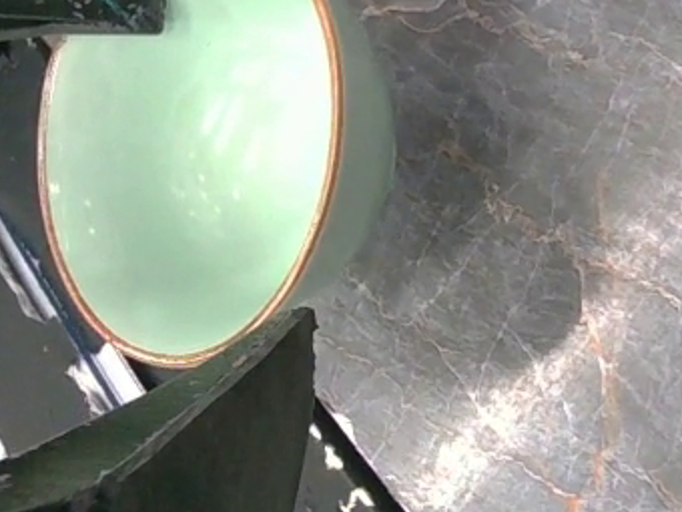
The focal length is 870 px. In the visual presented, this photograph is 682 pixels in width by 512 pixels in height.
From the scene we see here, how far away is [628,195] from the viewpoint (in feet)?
0.81

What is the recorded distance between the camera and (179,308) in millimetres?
252

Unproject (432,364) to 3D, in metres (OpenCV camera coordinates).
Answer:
(0.030, 0.035, 0.278)

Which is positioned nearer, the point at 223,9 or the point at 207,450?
the point at 207,450

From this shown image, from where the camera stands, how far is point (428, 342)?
0.28 meters

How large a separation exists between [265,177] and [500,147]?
0.07 m

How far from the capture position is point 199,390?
4.32 inches

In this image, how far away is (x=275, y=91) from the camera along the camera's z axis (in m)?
0.26

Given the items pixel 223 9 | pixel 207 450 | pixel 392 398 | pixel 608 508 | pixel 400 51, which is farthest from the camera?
pixel 400 51

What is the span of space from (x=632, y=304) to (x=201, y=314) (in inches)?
4.75

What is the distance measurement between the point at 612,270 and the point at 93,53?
16.6 cm

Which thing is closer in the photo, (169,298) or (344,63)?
(344,63)

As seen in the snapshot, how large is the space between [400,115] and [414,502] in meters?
0.13

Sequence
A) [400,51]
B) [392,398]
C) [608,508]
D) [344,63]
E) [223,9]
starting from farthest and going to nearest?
[400,51], [392,398], [223,9], [608,508], [344,63]

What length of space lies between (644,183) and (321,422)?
133 millimetres

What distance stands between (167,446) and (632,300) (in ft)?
0.59

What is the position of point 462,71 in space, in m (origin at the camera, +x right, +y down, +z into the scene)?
(0.042, -0.062, 0.289)

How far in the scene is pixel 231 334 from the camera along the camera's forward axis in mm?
229

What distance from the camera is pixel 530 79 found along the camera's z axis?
274 mm

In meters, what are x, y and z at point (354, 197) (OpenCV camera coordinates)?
(0.004, -0.014, 0.206)

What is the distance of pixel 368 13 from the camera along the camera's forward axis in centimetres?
31.7

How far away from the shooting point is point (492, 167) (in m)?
0.28

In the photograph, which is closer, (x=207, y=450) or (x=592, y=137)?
(x=207, y=450)
